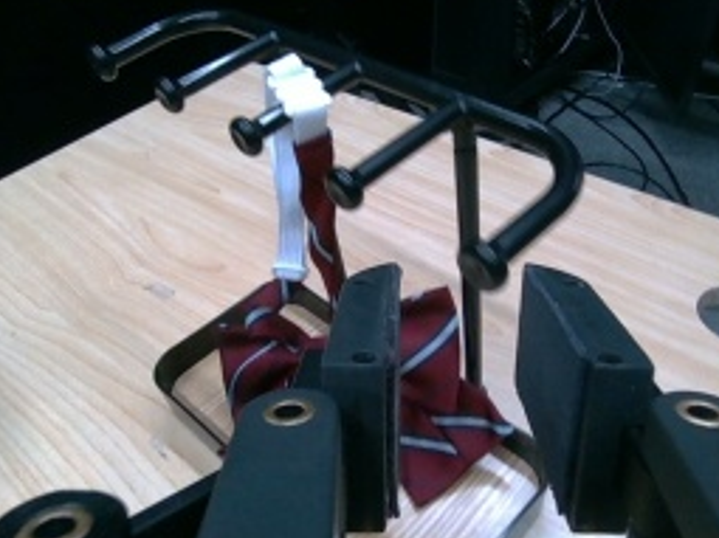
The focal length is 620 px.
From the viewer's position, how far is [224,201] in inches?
19.33

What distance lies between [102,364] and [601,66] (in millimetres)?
1908

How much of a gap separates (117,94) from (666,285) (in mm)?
1061

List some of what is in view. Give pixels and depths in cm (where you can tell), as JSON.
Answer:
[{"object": "rack", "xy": [463, 170], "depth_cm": 20.0}, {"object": "bow tie", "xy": [444, 435]}]

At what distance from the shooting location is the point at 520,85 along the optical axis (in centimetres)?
172.1

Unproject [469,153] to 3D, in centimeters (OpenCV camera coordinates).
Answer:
(3.5, -3.7, 19.5)

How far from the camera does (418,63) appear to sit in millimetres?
1691

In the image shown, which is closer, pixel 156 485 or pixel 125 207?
pixel 156 485

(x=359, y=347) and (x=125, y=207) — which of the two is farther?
(x=125, y=207)

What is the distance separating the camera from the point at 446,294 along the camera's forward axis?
26.6cm

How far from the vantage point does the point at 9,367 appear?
38.9 centimetres

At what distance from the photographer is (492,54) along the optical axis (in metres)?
1.622

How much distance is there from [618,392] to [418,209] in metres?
0.389

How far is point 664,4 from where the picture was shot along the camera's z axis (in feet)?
5.036

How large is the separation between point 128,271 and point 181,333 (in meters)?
0.080

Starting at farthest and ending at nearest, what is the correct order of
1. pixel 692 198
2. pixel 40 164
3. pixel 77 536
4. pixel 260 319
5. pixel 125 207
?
pixel 692 198, pixel 40 164, pixel 125 207, pixel 260 319, pixel 77 536

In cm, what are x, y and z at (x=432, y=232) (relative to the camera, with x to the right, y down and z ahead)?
(5.3, -2.6, 43.6)

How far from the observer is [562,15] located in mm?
1819
